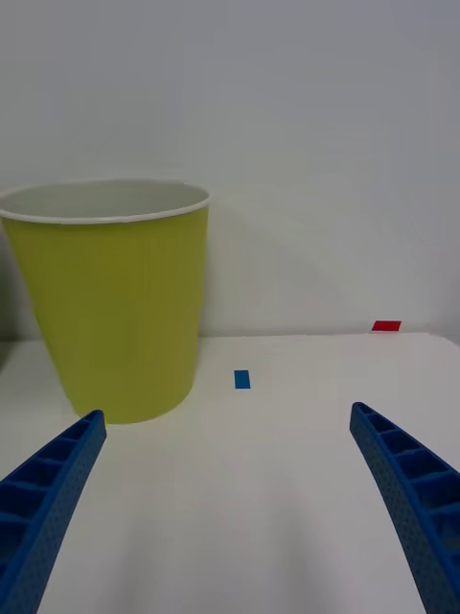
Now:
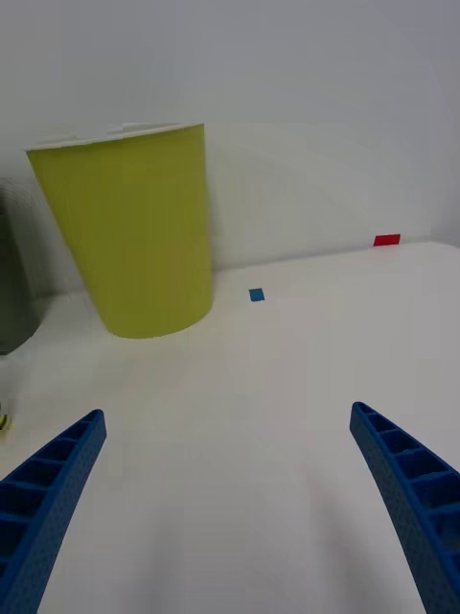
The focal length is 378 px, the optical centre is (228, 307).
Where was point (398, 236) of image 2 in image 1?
[398, 323]
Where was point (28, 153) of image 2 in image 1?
[5, 218]
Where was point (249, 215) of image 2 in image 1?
[245, 285]
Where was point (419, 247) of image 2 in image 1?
[416, 340]
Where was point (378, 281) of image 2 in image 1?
[372, 380]
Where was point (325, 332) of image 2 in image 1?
[313, 446]
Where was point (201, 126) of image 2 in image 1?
[207, 209]
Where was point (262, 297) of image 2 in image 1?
[247, 385]
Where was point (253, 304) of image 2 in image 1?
[237, 392]
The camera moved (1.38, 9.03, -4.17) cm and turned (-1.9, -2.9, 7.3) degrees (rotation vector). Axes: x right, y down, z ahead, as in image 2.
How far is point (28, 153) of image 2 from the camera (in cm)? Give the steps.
In image 1: (5, 218)
Lens distortion: small
With the camera's turn undone = (5, 218) rotated by (1.9, 2.9, -7.3) degrees = (19, 235)
Disparity in y = 235 - 153 = 82 px
Pixels from centre = 235 - 307 = -72 px
Depth = (focal length * move down - pixels from centre * move ahead) / disparity = (378 * 9.03 - (-72) * (-4.17)) / 82 = (3413.34 - 300.24) / 82 = 3113.1 / 82 = 38.0 cm
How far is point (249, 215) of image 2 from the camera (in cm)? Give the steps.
In image 1: (245, 285)
Lens distortion: small
With the camera's turn undone = (245, 285) rotated by (1.9, 2.9, -7.3) degrees = (260, 269)
Disparity in y = 269 - 215 = 54 px
Pixels from centre = 269 - 307 = -38 px
Depth = (focal length * move down - pixels from centre * move ahead) / disparity = (378 * 9.03 - (-38) * (-4.17)) / 54 = (3413.34 - 158.46) / 54 = 3254.88 / 54 = 60.3 cm
